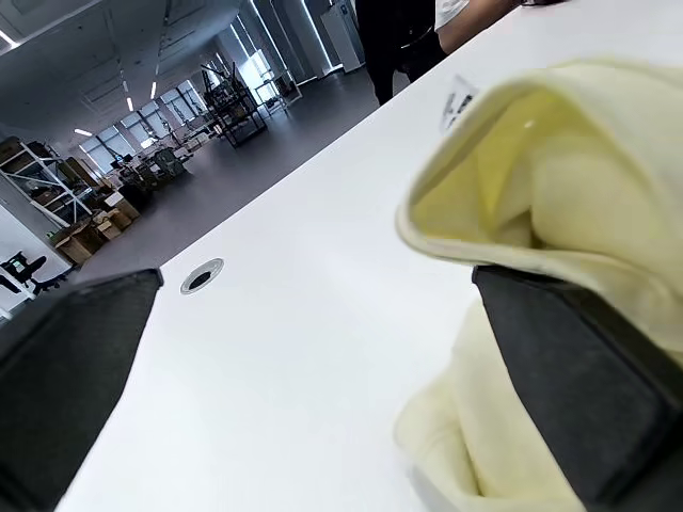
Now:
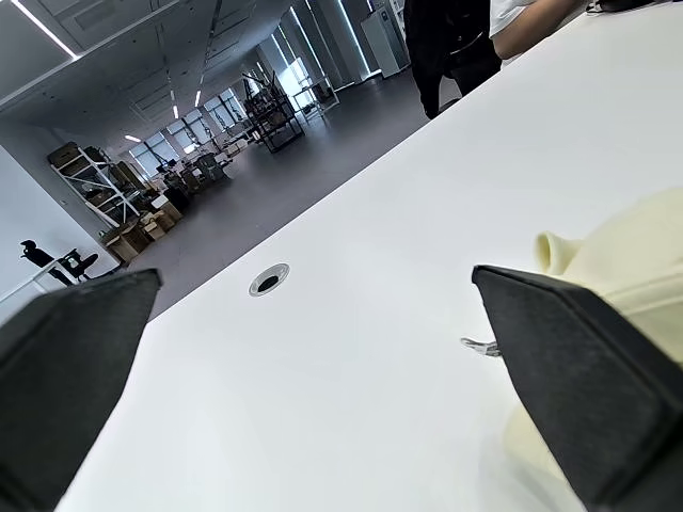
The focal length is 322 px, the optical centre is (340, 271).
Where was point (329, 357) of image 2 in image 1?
[243, 355]
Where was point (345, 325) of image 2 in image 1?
[265, 320]
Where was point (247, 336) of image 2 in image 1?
[170, 337]
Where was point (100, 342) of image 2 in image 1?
on the gripper
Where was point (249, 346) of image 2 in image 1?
[170, 347]
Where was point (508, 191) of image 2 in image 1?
hidden
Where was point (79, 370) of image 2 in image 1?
on the gripper
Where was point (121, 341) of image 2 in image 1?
on the gripper
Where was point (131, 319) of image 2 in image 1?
on the gripper
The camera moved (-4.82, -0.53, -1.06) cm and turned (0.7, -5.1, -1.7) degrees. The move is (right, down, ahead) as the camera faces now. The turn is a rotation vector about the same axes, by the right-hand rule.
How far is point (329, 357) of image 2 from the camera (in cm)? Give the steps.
Same point in image 1: (243, 355)
Lens distortion: small
Without the rotation = (243, 355) rotated by (-0.7, 5.1, 1.7) degrees = (271, 355)
Shift in x = 271 - 329 = -58 px
Pixels from centre = 271 - 340 = -69 px
Depth = (focal length × move right - pixels from centre × move ahead) / shift = (322 × (-4.82) - (-69) × (-1.06)) / (-58) = (-1552.04 - 73.14) / (-58) = -1625.18 / (-58) = 28.0 cm
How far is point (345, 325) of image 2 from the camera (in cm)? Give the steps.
Same point in image 1: (265, 320)
Lens distortion: small
Without the rotation = (265, 320) rotated by (-0.7, 5.1, 1.7) degrees = (293, 321)
Shift in x = 293 - 345 = -52 px
Pixels from centre = 293 - 340 = -47 px
Depth = (focal length × move right - pixels from centre × move ahead) / shift = (322 × (-4.82) - (-47) × (-1.06)) / (-52) = (-1552.04 - 49.82) / (-52) = -1601.86 / (-52) = 30.8 cm
